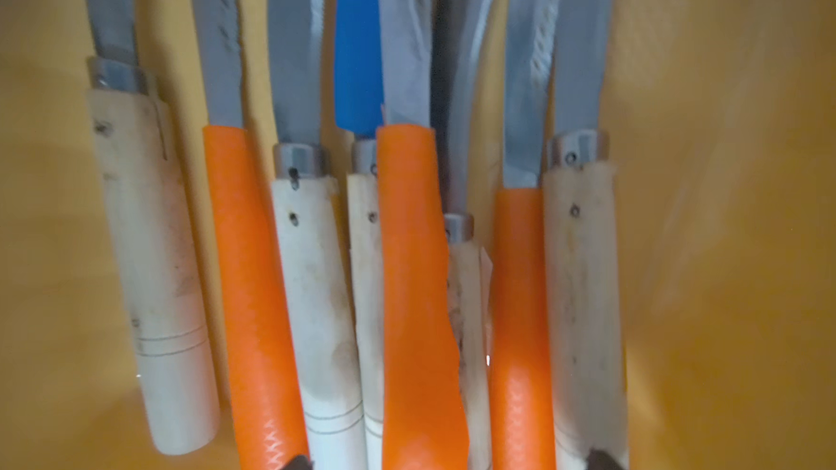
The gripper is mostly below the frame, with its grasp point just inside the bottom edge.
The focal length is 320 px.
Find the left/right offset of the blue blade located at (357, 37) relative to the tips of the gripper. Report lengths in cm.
2.2cm to the left

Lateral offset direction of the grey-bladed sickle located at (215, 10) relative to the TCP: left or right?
left

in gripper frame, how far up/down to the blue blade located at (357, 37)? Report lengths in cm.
10.6cm up

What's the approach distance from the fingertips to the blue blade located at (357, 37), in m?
about 0.051m

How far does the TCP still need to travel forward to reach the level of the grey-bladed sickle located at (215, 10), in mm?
about 64mm

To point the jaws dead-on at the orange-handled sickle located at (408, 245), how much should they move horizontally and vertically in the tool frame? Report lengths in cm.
0.7cm to the left, 5.8cm up

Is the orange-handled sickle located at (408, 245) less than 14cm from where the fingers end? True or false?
true

